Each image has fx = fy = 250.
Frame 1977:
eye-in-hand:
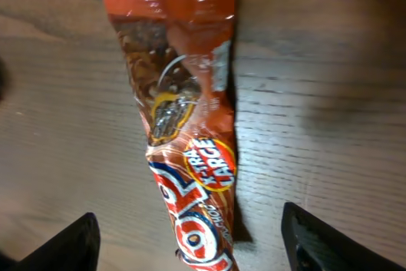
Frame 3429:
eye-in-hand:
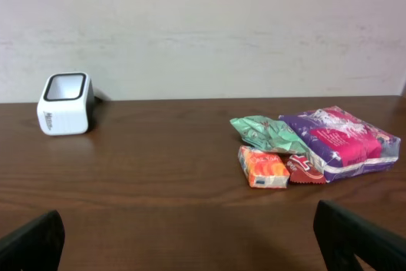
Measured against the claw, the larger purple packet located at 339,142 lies right.
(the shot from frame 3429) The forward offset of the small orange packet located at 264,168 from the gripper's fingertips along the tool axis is 0.221 metres.
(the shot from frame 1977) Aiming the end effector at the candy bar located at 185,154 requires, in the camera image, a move up.
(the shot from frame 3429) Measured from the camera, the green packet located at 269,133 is 0.367 metres away.
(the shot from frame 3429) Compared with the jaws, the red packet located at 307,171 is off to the right.
